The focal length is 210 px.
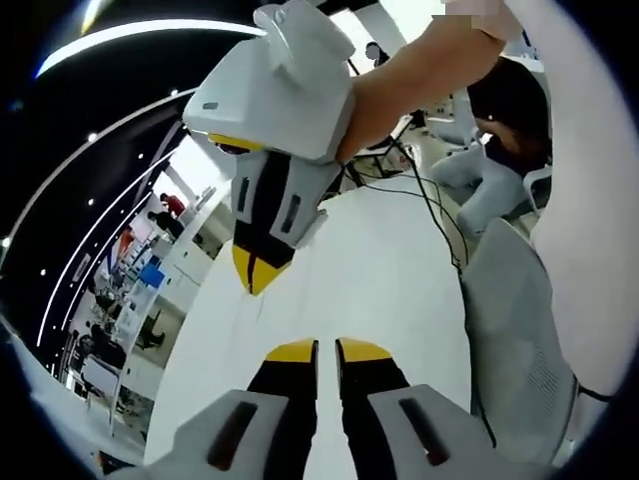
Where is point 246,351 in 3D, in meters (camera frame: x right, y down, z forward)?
(-0.234, 0.328, 0.534)

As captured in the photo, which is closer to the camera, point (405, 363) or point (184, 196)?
point (405, 363)

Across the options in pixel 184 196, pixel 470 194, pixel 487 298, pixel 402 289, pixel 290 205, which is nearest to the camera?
pixel 290 205

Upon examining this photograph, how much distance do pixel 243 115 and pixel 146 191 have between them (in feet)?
21.340

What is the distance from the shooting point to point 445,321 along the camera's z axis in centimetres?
32.9

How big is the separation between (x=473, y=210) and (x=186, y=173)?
6.020 m

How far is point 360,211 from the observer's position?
0.709m

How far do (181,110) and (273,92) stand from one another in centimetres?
476.5

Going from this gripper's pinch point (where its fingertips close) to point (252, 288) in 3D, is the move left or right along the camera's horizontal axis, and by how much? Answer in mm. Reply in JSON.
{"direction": "left", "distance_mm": 59}

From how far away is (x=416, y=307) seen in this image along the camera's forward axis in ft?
1.263

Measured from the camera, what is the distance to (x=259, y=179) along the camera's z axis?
0.443ft

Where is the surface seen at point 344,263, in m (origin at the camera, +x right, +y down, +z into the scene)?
(0.055, 0.063, 0.583)

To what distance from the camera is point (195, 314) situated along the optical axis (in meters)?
0.849

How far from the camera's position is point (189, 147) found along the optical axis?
4070 mm

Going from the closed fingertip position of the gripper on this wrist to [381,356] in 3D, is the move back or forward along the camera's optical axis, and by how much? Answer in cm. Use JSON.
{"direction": "back", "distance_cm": 4.1}

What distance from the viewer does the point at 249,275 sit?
0.526ft

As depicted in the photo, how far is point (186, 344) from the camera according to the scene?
717 mm

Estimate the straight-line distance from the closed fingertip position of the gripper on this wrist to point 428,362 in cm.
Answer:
30.2

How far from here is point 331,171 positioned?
12.1cm

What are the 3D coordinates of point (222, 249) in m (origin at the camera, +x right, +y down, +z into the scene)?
(-0.639, 0.054, 1.202)

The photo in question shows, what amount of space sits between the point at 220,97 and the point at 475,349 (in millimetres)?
445

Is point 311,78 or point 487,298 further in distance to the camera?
point 487,298

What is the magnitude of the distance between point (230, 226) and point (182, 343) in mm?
2653

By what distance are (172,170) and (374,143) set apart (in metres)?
6.270

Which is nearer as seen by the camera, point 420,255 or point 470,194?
point 420,255

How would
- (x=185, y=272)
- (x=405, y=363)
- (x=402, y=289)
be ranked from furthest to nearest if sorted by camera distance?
1. (x=185, y=272)
2. (x=402, y=289)
3. (x=405, y=363)

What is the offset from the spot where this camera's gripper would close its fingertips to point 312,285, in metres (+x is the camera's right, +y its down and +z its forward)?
(-0.035, 0.077, 0.467)
